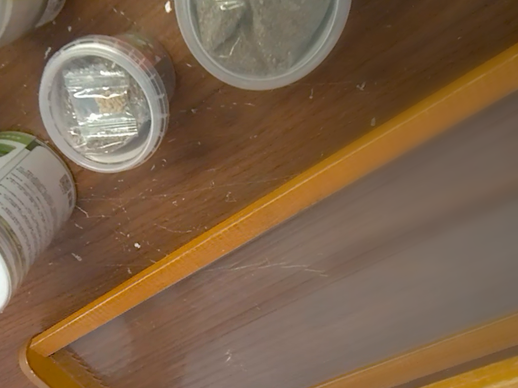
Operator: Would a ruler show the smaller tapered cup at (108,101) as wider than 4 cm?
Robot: Yes
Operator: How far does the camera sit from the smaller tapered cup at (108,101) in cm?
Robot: 24.1 cm
